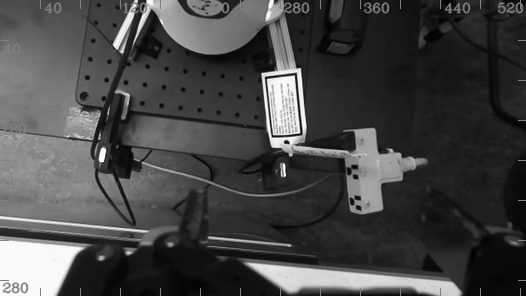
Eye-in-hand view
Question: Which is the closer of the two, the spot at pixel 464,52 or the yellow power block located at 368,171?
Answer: The yellow power block located at 368,171

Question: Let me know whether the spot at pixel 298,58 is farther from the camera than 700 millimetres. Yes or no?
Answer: No

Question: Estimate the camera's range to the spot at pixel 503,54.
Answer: Approximately 1463 millimetres

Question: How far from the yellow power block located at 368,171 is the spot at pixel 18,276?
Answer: Approximately 448 millimetres

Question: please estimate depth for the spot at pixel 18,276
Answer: Approximately 454 millimetres

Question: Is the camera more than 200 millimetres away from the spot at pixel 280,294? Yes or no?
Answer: No

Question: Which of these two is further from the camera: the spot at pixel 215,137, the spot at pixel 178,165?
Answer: The spot at pixel 178,165

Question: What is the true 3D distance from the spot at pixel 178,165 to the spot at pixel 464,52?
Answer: Approximately 1096 millimetres

